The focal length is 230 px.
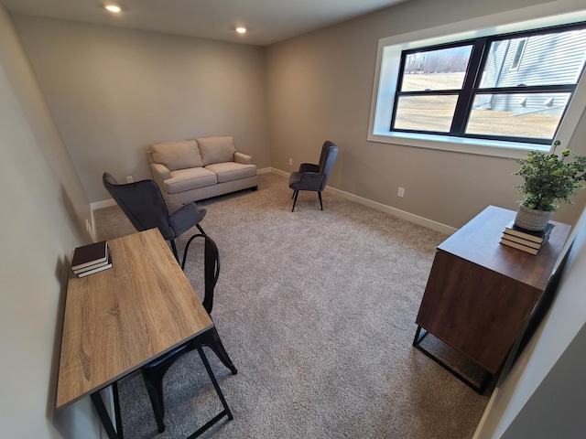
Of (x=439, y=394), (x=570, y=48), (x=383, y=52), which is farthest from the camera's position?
(x=383, y=52)

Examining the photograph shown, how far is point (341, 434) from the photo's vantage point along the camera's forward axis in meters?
1.14

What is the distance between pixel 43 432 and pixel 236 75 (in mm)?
4851

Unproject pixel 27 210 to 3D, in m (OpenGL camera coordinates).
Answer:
(-1.25, 0.04, -1.10)

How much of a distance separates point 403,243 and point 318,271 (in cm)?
110

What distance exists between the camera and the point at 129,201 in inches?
78.4

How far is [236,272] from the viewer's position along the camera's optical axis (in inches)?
88.0

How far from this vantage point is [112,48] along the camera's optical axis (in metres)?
3.18

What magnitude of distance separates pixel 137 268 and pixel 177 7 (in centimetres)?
289

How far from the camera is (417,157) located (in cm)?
282

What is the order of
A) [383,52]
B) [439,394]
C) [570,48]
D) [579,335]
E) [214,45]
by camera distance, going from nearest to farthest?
[579,335] → [439,394] → [570,48] → [383,52] → [214,45]

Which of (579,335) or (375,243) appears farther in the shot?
(375,243)

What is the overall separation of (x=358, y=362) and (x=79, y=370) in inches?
53.7

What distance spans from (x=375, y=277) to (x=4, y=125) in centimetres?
268

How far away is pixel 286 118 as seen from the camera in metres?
4.46

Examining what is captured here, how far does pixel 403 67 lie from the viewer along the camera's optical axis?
288cm

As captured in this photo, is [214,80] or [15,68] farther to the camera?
[214,80]

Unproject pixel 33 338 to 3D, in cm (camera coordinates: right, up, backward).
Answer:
(-84, -39, -75)

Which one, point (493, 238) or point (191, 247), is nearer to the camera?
point (493, 238)

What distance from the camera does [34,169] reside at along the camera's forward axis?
145cm

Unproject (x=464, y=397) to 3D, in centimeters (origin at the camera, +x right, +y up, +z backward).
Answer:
(94, -97, -127)

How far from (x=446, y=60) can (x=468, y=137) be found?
0.87 m

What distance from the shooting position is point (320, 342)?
158 centimetres
